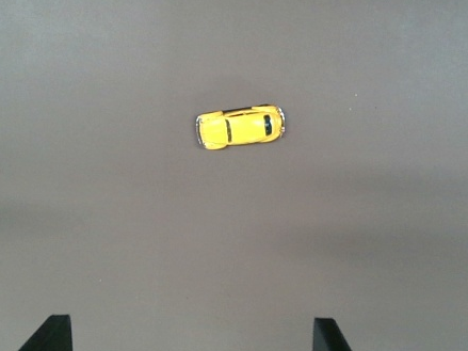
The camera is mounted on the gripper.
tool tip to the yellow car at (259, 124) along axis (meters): 0.361
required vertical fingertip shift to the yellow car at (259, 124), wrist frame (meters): up: 0.083
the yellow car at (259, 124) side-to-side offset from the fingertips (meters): right: 0.059
